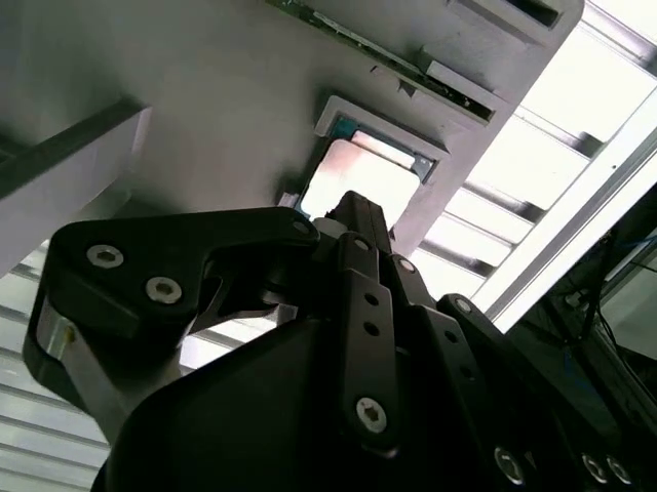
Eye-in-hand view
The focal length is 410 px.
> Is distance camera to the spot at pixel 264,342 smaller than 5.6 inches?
Yep.
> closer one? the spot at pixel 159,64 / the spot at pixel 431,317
The spot at pixel 431,317.
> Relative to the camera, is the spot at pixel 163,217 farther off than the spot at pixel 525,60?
Nope.
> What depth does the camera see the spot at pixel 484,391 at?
3.2 inches.
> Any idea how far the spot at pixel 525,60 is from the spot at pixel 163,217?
6.0 inches.
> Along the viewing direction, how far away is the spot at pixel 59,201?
5.1 inches.
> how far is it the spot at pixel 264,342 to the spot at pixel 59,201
3.8 inches.
